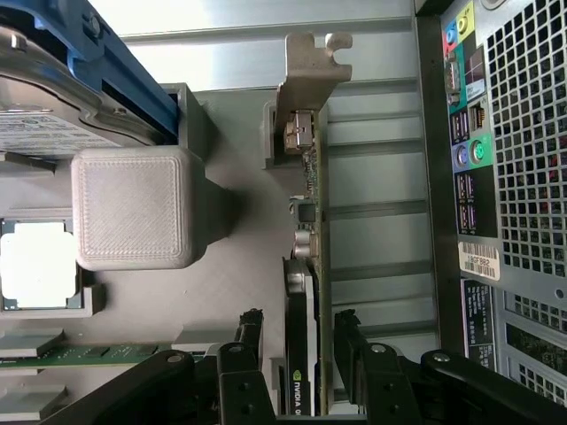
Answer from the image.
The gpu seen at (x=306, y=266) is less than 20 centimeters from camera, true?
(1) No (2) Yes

(2) Yes

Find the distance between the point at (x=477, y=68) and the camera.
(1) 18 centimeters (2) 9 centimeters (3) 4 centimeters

(1) 18 centimeters

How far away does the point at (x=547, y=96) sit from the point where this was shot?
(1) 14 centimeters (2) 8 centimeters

(1) 14 centimeters

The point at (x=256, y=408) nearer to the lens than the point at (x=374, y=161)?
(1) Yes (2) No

(1) Yes

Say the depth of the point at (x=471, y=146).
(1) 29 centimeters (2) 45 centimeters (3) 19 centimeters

(3) 19 centimeters

